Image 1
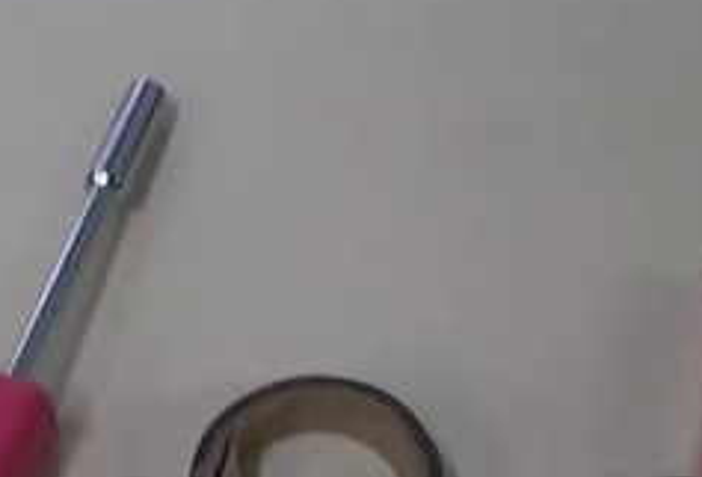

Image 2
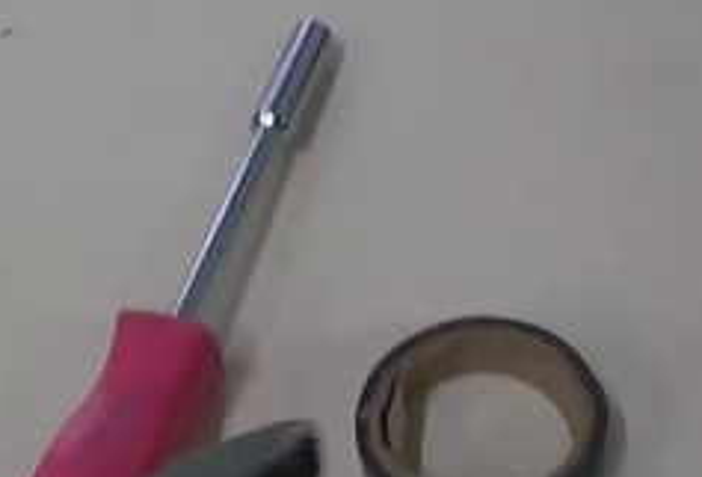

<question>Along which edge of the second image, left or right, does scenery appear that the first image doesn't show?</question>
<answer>left</answer>
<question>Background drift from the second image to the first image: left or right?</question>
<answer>left</answer>
